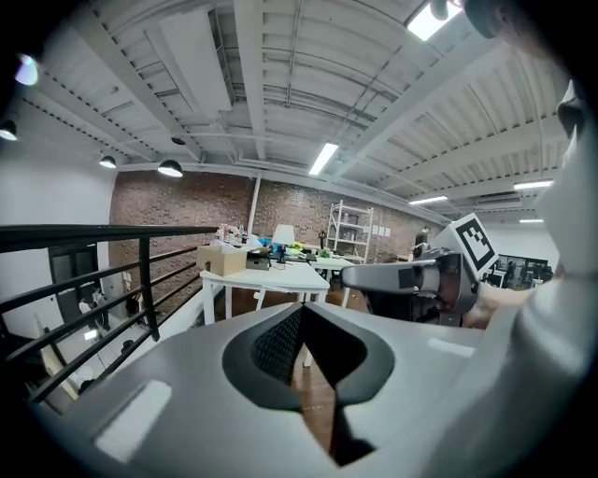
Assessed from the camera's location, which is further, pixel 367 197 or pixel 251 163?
pixel 367 197

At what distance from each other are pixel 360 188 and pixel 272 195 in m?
2.626

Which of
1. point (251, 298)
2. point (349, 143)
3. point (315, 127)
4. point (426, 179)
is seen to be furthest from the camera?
point (426, 179)

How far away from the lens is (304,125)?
2.224 metres

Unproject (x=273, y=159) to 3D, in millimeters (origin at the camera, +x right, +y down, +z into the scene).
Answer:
(-732, -2160, 3676)

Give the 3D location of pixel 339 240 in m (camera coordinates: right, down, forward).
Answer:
(1.023, 0.117, 3.529)

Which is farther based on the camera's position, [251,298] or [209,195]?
[209,195]

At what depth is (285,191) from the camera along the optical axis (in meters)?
3.818

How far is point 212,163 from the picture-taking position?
347.3 centimetres

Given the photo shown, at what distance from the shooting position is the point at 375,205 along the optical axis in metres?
4.372

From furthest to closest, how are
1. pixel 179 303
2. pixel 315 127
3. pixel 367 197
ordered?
pixel 367 197, pixel 315 127, pixel 179 303

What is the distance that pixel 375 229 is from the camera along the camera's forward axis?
439.4 centimetres

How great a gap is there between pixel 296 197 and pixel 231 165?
1.992m

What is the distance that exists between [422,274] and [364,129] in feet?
9.506

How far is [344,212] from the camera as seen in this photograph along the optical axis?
3.859 m

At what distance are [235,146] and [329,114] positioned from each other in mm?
2307

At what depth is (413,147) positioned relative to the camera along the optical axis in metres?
2.071

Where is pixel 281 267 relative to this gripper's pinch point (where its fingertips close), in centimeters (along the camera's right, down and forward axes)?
(-15.6, 21.2, 105.4)

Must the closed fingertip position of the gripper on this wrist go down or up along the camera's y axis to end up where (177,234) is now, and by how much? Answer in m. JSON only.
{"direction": "up", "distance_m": 0.062}

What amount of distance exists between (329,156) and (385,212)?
11.159 ft

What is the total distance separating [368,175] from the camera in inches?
151.09

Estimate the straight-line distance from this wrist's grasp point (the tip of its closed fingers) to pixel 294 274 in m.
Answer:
0.965

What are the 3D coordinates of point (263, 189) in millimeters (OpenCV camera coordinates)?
(-989, -1251, 3701)

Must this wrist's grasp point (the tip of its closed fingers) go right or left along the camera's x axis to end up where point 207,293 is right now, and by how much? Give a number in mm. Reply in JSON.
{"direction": "left", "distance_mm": 586}

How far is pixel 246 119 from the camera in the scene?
2.094 metres

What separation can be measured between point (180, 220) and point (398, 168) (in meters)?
6.005
